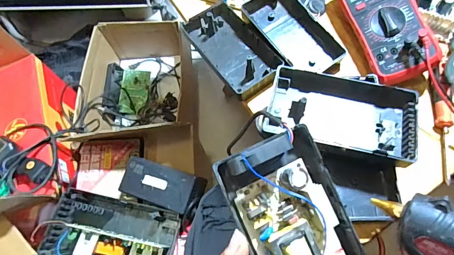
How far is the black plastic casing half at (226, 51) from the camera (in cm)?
48.2
